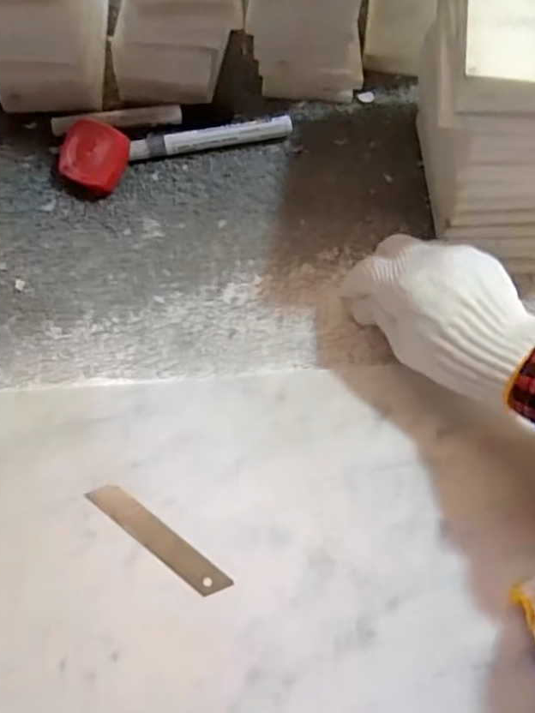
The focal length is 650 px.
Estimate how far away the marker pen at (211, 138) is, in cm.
52.0
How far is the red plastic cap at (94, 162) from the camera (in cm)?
50.3
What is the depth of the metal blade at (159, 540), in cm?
39.5
